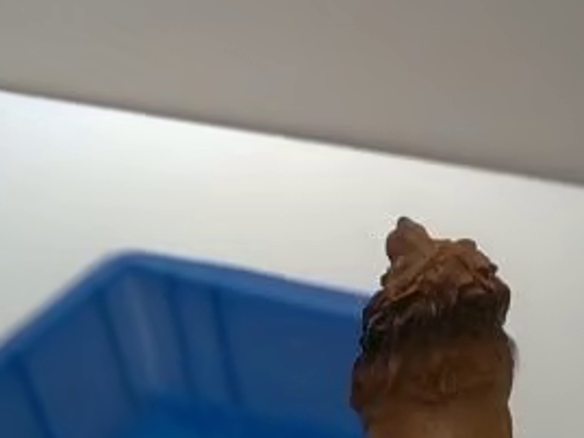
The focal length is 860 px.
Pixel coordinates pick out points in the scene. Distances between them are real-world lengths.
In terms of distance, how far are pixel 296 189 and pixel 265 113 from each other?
0.101 m

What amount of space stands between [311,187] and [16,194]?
192 mm

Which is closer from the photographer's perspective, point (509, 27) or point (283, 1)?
point (509, 27)

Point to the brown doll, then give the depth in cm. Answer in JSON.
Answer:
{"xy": [435, 434], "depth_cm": 15.8}

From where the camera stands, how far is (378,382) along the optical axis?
166mm

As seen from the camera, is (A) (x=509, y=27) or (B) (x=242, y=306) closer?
(B) (x=242, y=306)

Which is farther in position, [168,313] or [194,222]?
[194,222]

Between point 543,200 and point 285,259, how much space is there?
6.54 inches

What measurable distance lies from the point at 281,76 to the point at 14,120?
0.703 feet

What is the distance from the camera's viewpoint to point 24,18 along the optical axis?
71.8 cm

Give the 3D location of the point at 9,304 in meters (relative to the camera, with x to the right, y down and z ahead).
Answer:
(-0.150, 0.048, 0.484)

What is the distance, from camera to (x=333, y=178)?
57.4cm

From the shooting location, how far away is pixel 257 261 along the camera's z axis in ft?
1.628

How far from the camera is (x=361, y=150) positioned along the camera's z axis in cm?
60.6

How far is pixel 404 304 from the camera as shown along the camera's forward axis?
16.6 cm

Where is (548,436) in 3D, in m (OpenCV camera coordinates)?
(0.110, 0.094, 0.352)

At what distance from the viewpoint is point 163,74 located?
677mm

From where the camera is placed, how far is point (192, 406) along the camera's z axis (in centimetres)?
38.6
